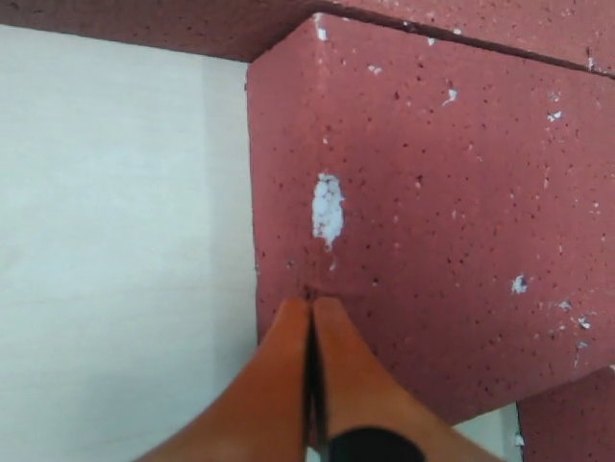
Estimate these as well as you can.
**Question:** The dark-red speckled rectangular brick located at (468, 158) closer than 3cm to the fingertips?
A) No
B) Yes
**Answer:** A) No

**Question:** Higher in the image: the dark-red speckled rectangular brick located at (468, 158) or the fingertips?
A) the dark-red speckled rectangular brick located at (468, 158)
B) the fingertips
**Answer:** A) the dark-red speckled rectangular brick located at (468, 158)

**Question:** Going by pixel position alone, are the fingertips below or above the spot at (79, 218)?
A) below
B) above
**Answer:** A) below

